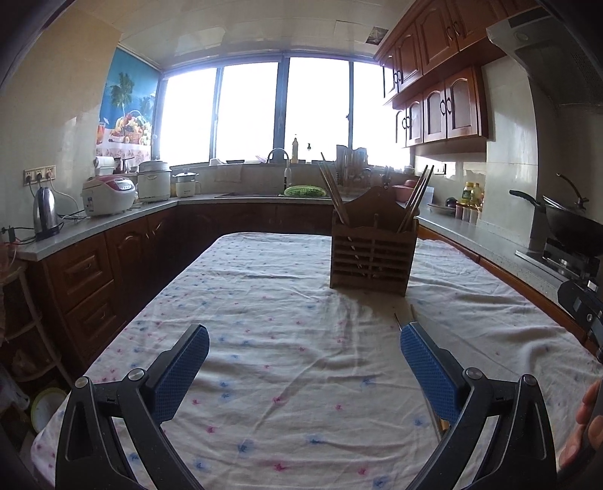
(1) For this image, determine the depth of the spot at pixel 178,320.
Solution: roughly 28.9 cm
(2) So how far away from us is the spot at pixel 458,225 in this picture?
Solution: roughly 88.2 cm
(3) Is the spot at pixel 202,242 nearer the camera than the spot at pixel 150,254, or is it the reverse?
Solution: the spot at pixel 150,254
(4) Where along the depth axis is the spot at pixel 493,319, counting from the camera?
Solution: roughly 29.5 cm
(5) Has the spot at pixel 218,321 got more than 16 cm of space between it and the camera? Yes or no?
Solution: yes
(6) In this picture, how far from the camera is the spot at pixel 339,121?
Solution: roughly 190.1 cm
(7) dist the spot at pixel 493,319 to the spot at pixel 339,121?
Solution: roughly 212.4 cm
